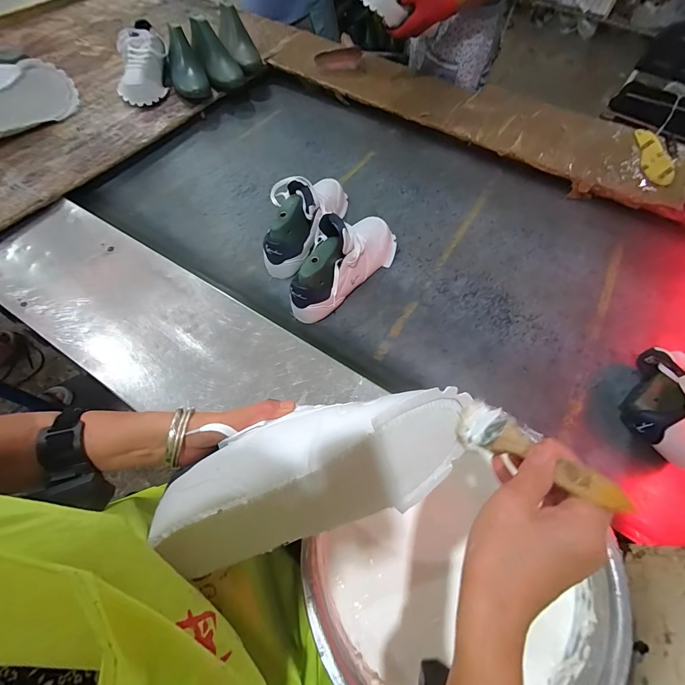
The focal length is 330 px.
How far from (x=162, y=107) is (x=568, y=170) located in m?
1.056

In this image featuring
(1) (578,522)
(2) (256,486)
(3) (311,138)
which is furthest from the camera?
(3) (311,138)

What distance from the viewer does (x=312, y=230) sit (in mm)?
645

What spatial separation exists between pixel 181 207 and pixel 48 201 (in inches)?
10.08

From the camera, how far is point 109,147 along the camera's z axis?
2.653 feet

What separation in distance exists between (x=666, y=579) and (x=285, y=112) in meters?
1.186

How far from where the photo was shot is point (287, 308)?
640 millimetres

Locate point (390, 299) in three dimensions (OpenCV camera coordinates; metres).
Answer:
(0.096, -0.085, 0.664)

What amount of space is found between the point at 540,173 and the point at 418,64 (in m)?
0.554

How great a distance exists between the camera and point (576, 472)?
0.228 metres

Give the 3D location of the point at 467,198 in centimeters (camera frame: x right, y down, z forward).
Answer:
(31.0, -35.7, 82.8)

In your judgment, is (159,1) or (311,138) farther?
(159,1)

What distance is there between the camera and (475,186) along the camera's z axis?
853 millimetres

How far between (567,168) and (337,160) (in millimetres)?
568

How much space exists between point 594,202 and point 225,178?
91.9 centimetres

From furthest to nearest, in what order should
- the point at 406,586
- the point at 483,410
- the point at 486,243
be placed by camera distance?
the point at 486,243
the point at 406,586
the point at 483,410

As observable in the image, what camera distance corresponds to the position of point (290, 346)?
565 millimetres

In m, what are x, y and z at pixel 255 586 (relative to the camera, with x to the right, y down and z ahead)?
(-0.093, 0.260, 0.356)

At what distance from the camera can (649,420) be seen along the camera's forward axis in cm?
51.0

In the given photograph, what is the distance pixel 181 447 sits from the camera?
33.2 cm

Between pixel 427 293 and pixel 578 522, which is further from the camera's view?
pixel 427 293

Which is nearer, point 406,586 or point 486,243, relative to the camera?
point 406,586

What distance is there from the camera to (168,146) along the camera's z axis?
854mm
